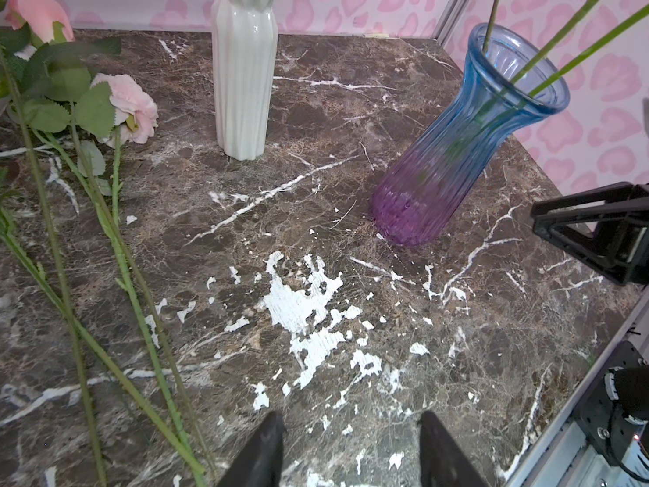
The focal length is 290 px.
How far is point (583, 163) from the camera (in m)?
0.64
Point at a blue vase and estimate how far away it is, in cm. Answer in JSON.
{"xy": [423, 187], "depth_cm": 33.8}
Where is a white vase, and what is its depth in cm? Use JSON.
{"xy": [244, 30], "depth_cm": 25.6}
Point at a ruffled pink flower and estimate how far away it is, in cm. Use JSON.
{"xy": [133, 103], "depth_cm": 32.0}
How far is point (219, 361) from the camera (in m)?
0.28
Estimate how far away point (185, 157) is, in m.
0.36
